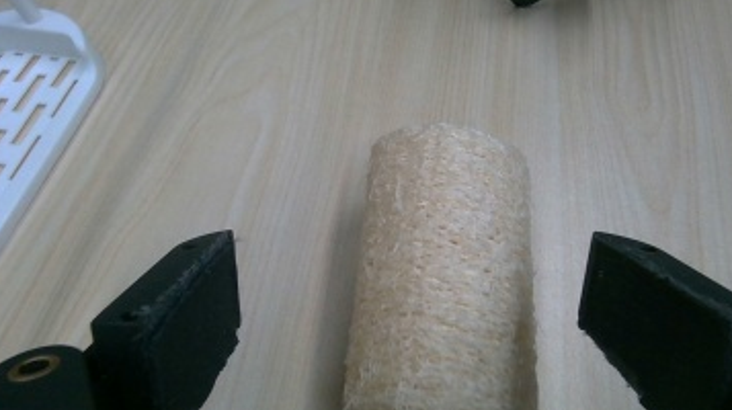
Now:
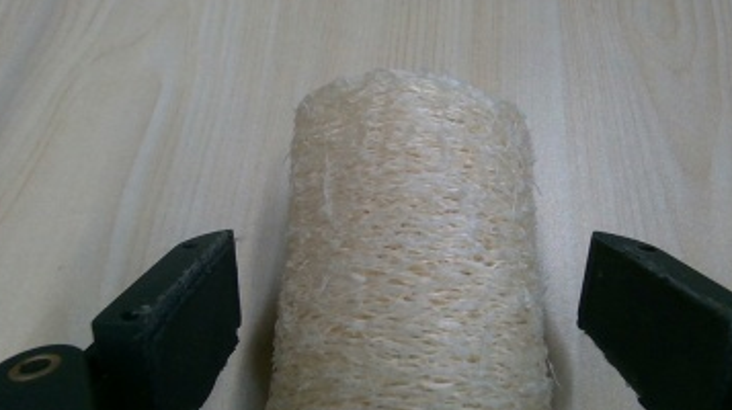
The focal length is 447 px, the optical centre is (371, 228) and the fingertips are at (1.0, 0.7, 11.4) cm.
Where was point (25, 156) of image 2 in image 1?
[163, 170]
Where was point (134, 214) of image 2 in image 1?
[240, 215]
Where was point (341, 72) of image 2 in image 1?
[394, 124]
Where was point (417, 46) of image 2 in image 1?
[451, 107]
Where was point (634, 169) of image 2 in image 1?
[612, 205]
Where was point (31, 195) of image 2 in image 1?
[166, 198]
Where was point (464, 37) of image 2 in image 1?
[486, 103]
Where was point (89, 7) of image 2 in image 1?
[210, 67]
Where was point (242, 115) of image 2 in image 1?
[321, 151]
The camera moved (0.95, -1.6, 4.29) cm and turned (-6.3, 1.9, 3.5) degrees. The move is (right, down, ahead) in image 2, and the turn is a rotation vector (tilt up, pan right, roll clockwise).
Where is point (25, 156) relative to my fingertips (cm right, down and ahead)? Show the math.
Same point in image 1: (163, 170)
Lens distortion: small
Without the rotation = (163, 170) rotated by (6.3, -1.9, -3.5) degrees = (136, 132)
Parallax in x = 136 - 25 = 111 px
Pixels from centre = 136 - 371 = -235 px
Depth = (focal length × move right - pixels from centre × move ahead) / parallax = (447 × 0.95 - (-235) × 4.29) / 111 = (424.65 - (-1008.15)) / 111 = 1432.8 / 111 = 12.9 cm
Right of the camera = (x - centre x) × depth / focal length = (25 - 371) × 12.9 / 447 = -10.0 cm
Down from the camera = (y - centre y) × depth / focal length = (156 - 228) × 12.9 / 447 = -2.1 cm
From the fingertips = (right, down, depth) - fingertips = (-10.0, -2.1, 12.9) - (1.0, 0.7, 11.4) = (-11.0, -2.8, 1.5) cm
Between the fingers? no
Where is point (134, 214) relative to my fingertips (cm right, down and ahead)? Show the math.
Same point in image 1: (240, 215)
Lens distortion: small
Without the rotation = (240, 215) rotated by (6.3, -1.9, -3.5) degrees = (220, 174)
Parallax in x = 220 - 134 = 86 px
Pixels from centre = 220 - 371 = -151 px
Depth = (focal length × move right - pixels from centre × move ahead) / parallax = (447 × 0.95 - (-151) × 4.29) / 86 = (424.65 - (-647.79)) / 86 = 1072.44 / 86 = 12.5 cm
Right of the camera = (x - centre x) × depth / focal length = (134 - 371) × 12.5 / 447 = -6.6 cm
Down from the camera = (y - centre y) × depth / focal length = (214 - 228) × 12.5 / 447 = -0.4 cm
From the fingertips = (right, down, depth) - fingertips = (-6.6, -0.4, 12.5) - (1.0, 0.7, 11.4) = (-7.6, -1.1, 1.1) cm
Between the fingers? no
